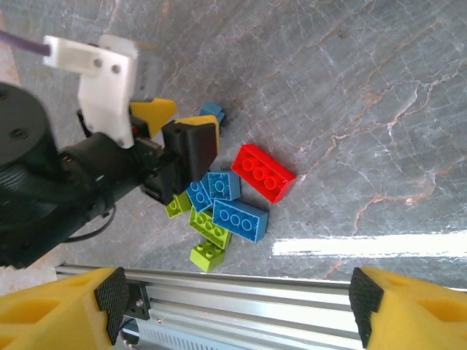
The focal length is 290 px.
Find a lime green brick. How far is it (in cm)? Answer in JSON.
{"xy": [206, 255], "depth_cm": 35.5}
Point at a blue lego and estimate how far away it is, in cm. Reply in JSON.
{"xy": [242, 219], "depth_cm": 32.3}
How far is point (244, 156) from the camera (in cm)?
30.7
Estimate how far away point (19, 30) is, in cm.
65.0
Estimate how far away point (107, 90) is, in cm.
20.6
